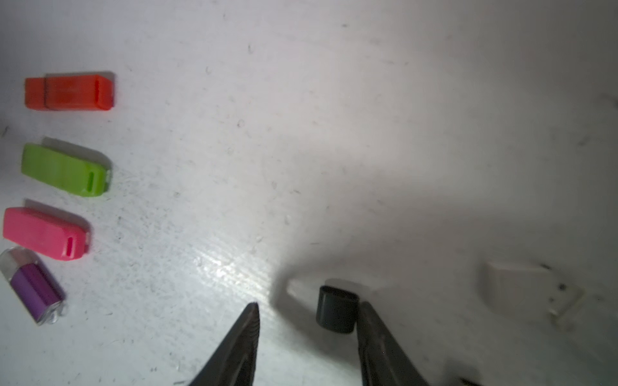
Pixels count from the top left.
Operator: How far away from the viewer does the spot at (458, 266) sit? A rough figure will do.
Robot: The spot at (458, 266) appears at a camera distance of 9cm.
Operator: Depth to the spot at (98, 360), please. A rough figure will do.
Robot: The spot at (98, 360) has a depth from the camera of 13cm.
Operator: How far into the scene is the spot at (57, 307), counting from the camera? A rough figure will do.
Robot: Relative to the camera, the spot at (57, 307) sits at a depth of 13cm.
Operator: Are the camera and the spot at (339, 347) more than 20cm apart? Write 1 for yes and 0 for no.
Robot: 0
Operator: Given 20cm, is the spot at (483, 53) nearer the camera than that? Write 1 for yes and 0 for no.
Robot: 1
